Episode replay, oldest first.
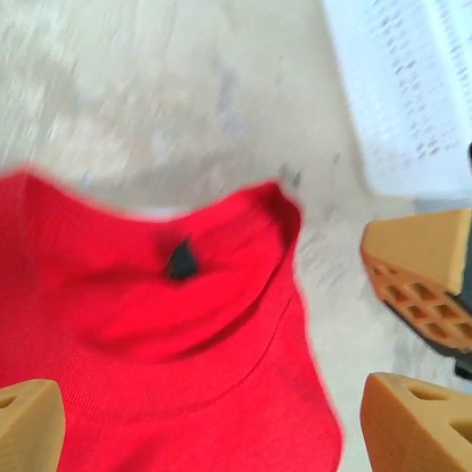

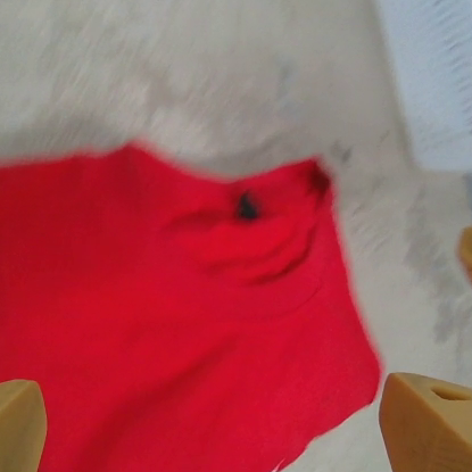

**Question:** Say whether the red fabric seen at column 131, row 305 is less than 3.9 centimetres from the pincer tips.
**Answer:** no

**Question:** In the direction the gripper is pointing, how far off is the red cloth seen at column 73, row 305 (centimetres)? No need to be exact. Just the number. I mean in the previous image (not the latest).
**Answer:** 5

